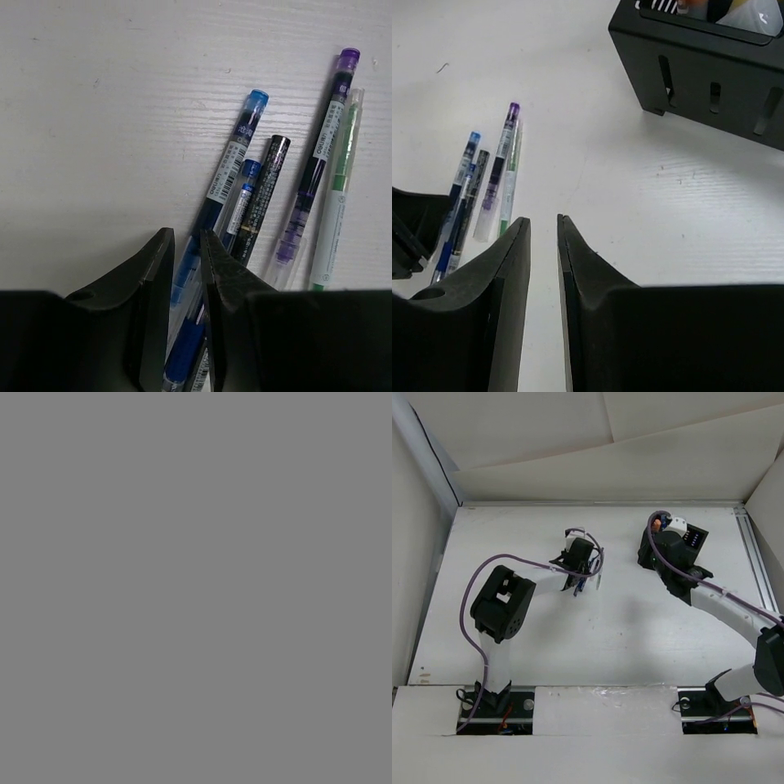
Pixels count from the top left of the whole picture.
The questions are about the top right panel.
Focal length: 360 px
[INFO] end effector to the black compartment box at [719, 55] axial: 7.9 cm.
[INFO] the black compartment box at [719, 55] lateral offset: Right: 8.7 cm.
